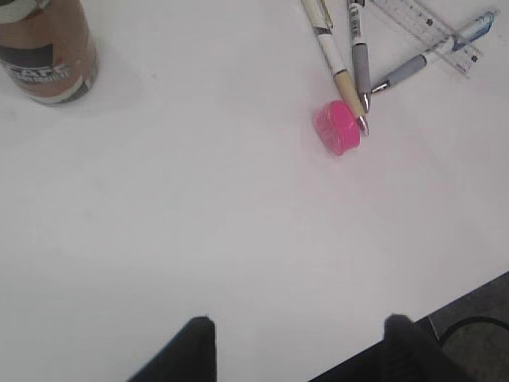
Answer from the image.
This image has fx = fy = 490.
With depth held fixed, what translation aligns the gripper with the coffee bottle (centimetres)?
left: 13.6 centimeters and up: 7.0 centimeters
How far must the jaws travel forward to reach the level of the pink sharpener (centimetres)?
26.1 centimeters
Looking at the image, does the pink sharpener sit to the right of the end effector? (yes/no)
yes
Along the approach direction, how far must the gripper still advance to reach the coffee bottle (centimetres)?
17.4 centimeters
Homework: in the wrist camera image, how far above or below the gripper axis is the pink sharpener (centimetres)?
up: 1.1 centimeters
